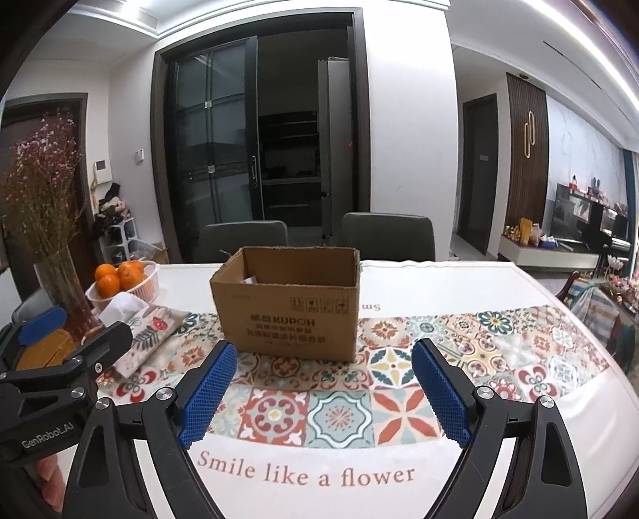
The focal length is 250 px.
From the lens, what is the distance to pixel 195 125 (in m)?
1.352

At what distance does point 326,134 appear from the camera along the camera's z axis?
59.31 inches

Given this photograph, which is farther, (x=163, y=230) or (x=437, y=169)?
(x=163, y=230)

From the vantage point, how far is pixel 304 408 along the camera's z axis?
1.032 feet

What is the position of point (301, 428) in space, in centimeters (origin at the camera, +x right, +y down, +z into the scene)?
(-2.9, 20.6, 28.4)

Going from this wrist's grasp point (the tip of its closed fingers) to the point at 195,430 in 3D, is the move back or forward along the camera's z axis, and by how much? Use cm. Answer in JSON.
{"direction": "back", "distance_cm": 6.2}

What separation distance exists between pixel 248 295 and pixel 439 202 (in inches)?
58.30

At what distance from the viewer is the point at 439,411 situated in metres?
0.079

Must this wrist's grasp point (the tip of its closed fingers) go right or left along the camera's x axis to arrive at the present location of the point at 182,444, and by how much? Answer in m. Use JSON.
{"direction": "left", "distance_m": 0.047}

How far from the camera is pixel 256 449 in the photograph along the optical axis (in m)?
0.251

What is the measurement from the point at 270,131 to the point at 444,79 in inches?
103.44

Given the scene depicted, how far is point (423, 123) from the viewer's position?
1217 millimetres

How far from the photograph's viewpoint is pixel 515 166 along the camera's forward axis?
185.1 centimetres

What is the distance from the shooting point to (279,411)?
310mm

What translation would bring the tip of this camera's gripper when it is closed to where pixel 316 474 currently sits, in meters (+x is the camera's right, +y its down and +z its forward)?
(-0.010, 0.201, 0.093)

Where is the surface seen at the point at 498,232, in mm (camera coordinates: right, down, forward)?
(2033, -494, 2301)

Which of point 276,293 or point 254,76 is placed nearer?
point 276,293

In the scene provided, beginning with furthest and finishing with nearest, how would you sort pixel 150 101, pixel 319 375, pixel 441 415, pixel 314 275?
pixel 150 101, pixel 314 275, pixel 319 375, pixel 441 415

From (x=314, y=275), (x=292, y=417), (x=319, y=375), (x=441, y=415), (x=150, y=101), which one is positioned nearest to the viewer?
(x=441, y=415)

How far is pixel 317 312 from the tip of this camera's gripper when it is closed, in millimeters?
219

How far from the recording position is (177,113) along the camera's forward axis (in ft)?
4.241

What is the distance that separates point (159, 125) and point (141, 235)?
2.950 feet

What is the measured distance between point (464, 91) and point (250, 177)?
130.86 inches

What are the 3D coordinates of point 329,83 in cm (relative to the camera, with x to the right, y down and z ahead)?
(4.1, -131.6, 131.2)

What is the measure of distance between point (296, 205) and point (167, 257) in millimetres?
2117

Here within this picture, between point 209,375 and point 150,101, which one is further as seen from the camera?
point 150,101

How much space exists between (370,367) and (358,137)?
1.376 meters
